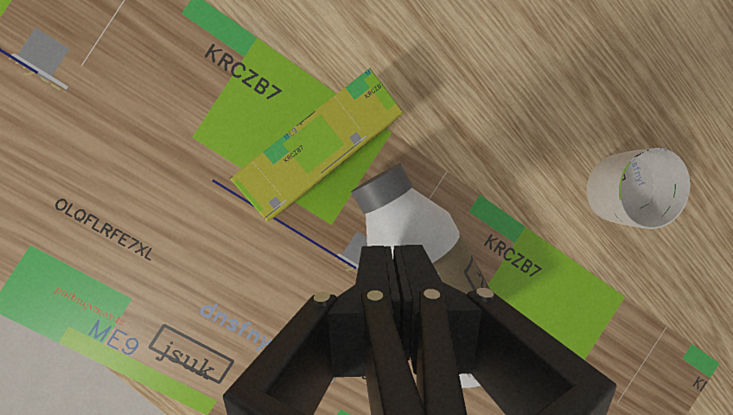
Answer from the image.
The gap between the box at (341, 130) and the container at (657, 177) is 5 inches.
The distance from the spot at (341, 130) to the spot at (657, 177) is 8 inches.
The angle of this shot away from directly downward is 8 degrees.
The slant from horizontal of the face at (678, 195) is 89 degrees.
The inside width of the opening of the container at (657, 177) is 2 inches.
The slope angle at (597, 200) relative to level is 85 degrees.
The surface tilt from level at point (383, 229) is 45 degrees.
